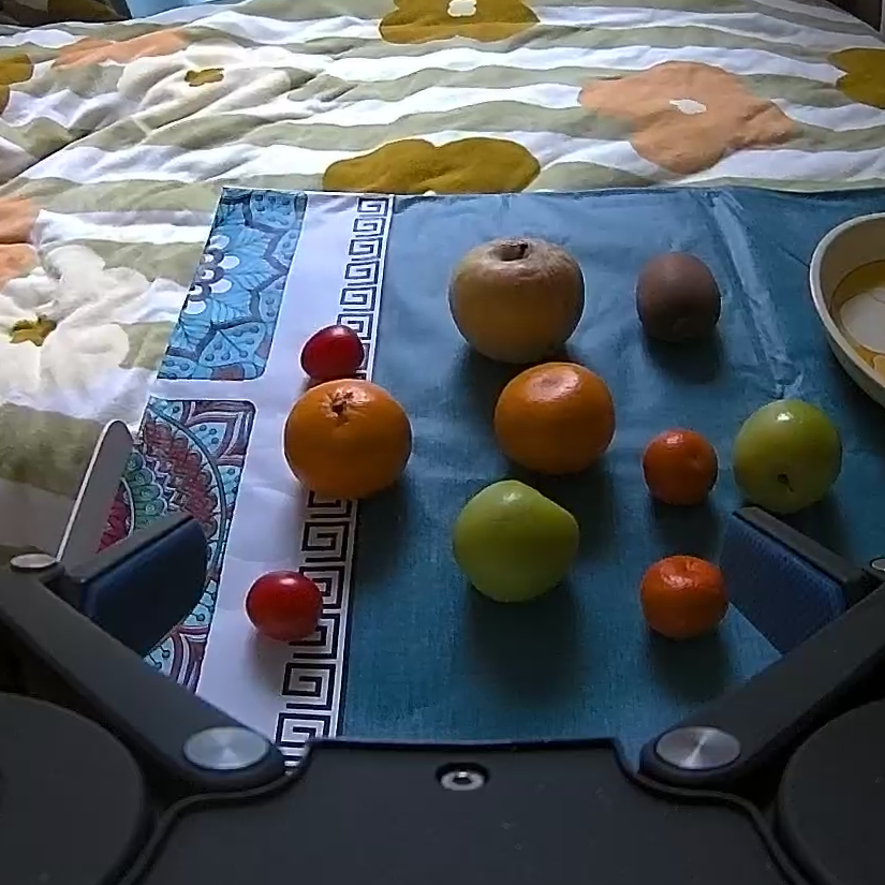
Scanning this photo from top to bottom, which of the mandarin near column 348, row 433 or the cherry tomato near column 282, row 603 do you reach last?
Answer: the cherry tomato
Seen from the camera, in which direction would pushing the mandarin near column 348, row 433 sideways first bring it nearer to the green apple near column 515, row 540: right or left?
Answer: right
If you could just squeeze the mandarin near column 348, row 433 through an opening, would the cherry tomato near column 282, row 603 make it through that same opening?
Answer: yes
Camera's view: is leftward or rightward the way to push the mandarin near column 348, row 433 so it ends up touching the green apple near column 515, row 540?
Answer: rightward
